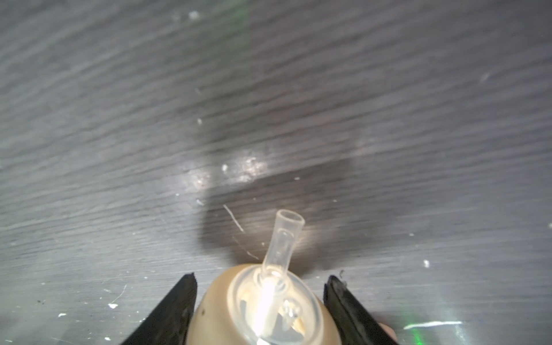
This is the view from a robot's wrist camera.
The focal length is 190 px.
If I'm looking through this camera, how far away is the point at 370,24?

Close to 4.5 centimeters.

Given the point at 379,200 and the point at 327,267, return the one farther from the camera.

The point at 327,267 sits farther back.

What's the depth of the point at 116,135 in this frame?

Approximately 6.8 centimeters.

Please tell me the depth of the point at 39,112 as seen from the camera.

Maybe 6.5 centimeters.

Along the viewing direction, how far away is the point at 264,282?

Somewhere near 8.4 centimeters.

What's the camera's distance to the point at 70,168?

Roughly 7.8 centimeters from the viewpoint.

